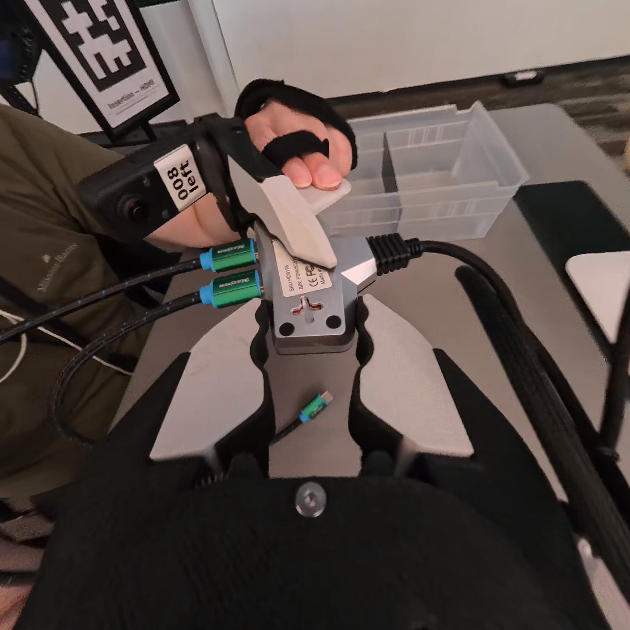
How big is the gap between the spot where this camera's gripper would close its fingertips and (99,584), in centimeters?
12.0

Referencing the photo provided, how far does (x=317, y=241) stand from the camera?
132 mm

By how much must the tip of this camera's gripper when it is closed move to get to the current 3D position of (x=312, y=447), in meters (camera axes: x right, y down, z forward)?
(-0.002, 0.151, 0.141)

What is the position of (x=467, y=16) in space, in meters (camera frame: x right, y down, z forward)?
(1.117, -2.192, 1.941)

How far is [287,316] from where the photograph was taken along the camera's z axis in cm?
12.6

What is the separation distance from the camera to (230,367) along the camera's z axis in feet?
0.28

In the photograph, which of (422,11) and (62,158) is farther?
(422,11)

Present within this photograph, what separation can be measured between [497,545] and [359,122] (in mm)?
542

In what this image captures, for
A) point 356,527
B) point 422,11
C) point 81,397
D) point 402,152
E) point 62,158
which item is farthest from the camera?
point 422,11

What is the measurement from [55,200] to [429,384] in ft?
1.48

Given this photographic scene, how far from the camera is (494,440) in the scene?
6.4 cm

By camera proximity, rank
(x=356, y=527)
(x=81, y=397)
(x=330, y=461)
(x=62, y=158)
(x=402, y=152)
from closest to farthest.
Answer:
(x=356, y=527) → (x=330, y=461) → (x=62, y=158) → (x=81, y=397) → (x=402, y=152)

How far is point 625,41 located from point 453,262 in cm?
339.9

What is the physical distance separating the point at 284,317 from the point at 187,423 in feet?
0.22

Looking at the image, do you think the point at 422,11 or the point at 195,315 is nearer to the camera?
the point at 195,315

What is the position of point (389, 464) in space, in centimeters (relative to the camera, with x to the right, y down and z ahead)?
(1.6, 3.3, 5.9)

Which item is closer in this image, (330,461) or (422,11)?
(330,461)

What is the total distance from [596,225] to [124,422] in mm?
586

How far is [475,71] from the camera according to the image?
2.20m

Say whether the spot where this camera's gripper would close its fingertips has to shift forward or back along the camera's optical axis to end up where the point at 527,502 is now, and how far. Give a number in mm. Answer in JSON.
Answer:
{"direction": "back", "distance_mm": 92}

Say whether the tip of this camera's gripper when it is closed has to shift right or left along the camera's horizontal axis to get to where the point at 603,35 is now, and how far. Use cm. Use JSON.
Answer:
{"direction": "right", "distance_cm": 218.8}

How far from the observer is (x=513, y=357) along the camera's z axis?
0.10m

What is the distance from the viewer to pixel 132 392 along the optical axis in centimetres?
34.6

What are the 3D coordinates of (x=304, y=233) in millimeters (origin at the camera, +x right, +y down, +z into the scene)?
(-6, -41, 133)

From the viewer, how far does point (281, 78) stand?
225.8 centimetres

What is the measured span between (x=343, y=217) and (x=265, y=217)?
0.815ft

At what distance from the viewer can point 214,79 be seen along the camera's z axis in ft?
6.91
